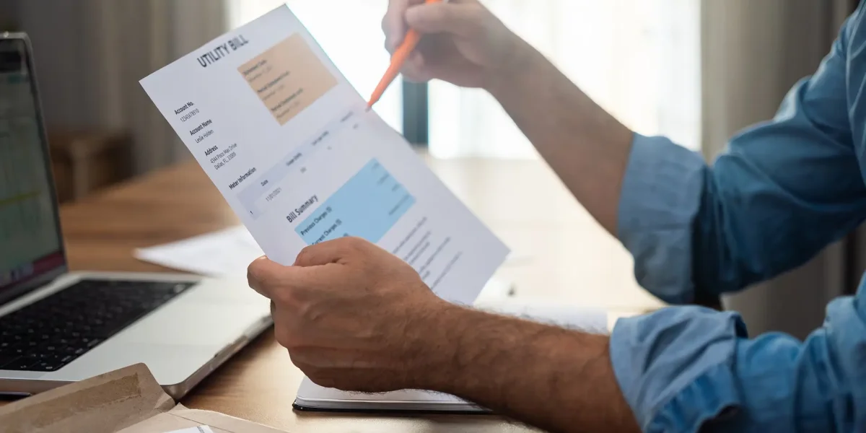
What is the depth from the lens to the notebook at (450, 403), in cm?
57.0
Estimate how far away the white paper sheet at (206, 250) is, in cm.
101.5
